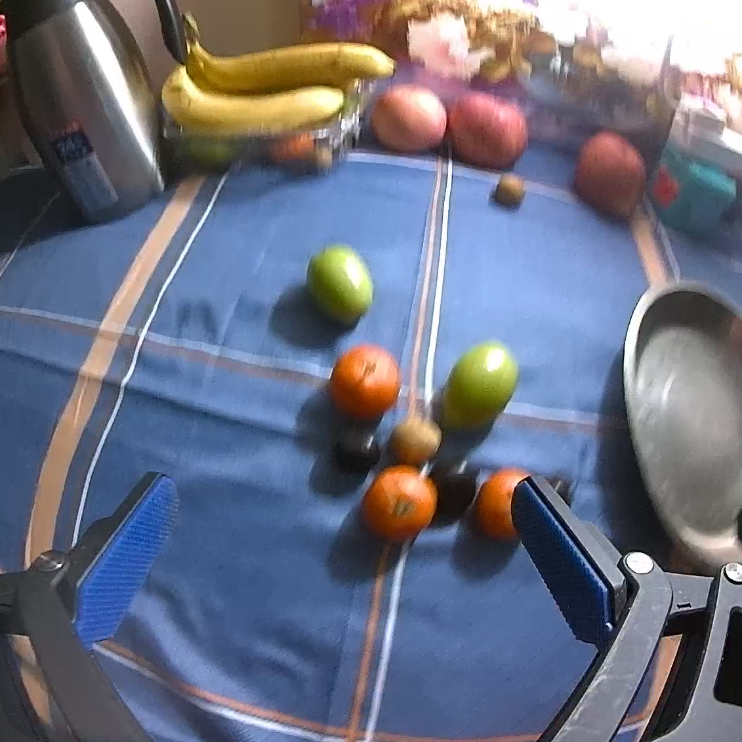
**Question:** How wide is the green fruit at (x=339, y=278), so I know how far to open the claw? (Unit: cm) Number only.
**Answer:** 3.8

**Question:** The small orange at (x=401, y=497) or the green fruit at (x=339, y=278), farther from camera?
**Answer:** green fruit

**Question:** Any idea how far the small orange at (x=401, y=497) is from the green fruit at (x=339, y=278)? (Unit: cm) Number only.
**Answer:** 13.3

